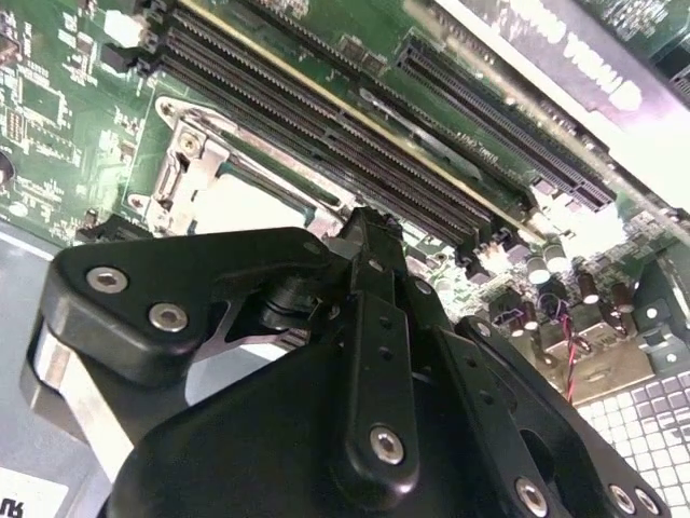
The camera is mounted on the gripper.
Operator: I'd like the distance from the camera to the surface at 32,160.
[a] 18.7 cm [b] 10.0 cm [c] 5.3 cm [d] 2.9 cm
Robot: [a] 18.7 cm
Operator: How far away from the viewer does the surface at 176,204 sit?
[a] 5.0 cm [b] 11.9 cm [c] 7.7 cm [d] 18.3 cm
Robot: [d] 18.3 cm
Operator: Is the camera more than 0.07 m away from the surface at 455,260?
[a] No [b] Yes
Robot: [b] Yes
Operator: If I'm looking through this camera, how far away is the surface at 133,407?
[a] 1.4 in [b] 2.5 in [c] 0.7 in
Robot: [b] 2.5 in
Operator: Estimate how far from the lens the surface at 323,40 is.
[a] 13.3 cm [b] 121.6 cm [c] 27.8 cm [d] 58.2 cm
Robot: [a] 13.3 cm
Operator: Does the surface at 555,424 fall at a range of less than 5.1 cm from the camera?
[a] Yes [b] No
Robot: [b] No
